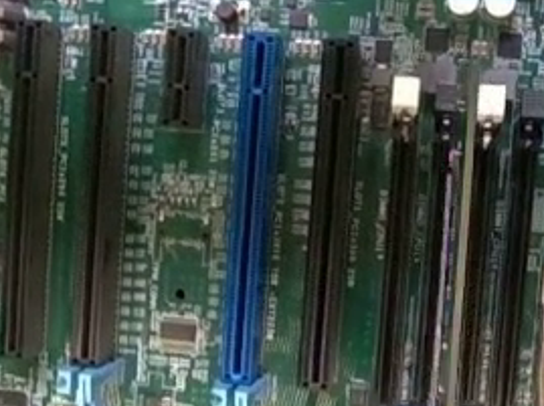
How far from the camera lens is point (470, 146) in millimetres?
185

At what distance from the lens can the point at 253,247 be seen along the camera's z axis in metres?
0.207

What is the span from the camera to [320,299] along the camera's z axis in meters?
0.204

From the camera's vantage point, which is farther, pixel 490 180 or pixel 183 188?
pixel 183 188

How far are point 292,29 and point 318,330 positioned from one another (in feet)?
0.260

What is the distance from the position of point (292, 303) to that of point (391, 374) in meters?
0.032

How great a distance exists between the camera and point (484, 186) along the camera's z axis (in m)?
0.197

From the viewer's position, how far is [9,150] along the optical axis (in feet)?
0.721

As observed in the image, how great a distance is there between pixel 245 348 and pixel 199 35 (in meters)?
0.082

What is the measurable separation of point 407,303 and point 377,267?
1.2 centimetres

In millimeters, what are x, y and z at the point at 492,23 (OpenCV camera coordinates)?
(57, -47, 201)

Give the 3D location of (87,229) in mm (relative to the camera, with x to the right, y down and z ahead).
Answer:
(-48, 7, 217)

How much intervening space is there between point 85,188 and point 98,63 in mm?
33

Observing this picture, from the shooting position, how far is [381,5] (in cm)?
20.8

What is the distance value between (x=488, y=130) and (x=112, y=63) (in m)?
0.098

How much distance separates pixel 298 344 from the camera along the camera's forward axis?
0.702ft

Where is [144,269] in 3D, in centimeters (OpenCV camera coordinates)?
(-3.4, 1.8, 22.2)

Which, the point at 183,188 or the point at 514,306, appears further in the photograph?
the point at 183,188

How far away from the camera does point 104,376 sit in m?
0.218

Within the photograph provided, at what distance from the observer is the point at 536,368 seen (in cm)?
19.9
